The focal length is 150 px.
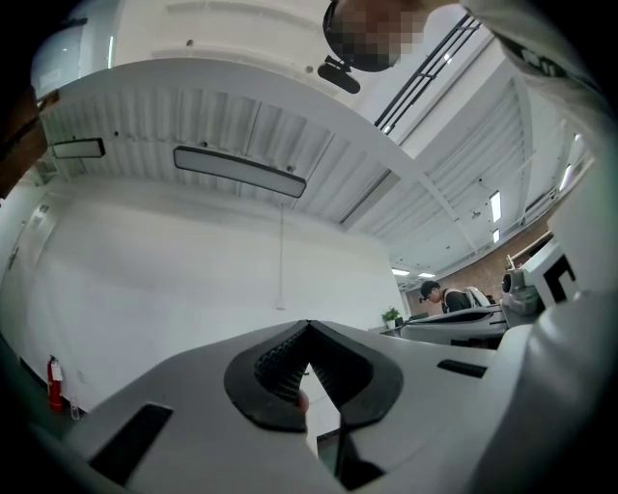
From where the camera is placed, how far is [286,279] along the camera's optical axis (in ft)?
4.658

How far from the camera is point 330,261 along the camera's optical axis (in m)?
1.816

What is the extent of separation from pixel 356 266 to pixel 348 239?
466 millimetres

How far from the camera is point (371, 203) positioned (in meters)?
1.805

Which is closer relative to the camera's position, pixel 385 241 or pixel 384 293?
pixel 384 293

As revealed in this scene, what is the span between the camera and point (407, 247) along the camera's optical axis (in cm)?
322.6

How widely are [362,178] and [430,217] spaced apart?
178.5 cm

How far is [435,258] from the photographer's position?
3.981 metres

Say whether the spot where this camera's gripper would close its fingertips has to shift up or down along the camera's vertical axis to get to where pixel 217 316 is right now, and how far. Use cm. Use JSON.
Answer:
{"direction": "down", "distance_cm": 49.6}

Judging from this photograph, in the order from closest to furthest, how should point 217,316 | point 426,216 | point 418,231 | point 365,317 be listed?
1. point 217,316
2. point 365,317
3. point 426,216
4. point 418,231

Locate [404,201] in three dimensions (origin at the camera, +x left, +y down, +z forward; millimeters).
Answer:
(-1464, -716, 1968)

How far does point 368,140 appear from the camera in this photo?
40.72 inches

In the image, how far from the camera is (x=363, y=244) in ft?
7.791

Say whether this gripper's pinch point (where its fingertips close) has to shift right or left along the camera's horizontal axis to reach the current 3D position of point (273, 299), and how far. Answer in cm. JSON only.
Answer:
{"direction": "left", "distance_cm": 33.3}

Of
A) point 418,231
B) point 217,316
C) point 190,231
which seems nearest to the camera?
point 217,316

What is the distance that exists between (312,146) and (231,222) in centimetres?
116.5

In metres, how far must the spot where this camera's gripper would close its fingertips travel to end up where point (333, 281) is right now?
1.628

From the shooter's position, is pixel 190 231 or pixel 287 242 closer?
pixel 190 231

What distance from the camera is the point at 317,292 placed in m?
1.499

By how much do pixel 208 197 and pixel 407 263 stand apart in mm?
5261

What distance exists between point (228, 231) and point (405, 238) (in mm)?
3307

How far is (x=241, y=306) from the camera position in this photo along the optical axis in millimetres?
1100

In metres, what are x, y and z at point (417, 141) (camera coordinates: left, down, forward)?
(-1.098, -1.080, 1.078)

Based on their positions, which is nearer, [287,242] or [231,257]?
[231,257]

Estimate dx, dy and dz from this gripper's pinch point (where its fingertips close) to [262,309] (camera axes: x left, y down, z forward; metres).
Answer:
(0.416, 0.482, 1.054)

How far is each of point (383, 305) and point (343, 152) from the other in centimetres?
201.6

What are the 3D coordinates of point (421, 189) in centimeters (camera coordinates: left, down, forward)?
(-165.3, -85.5, 175.6)
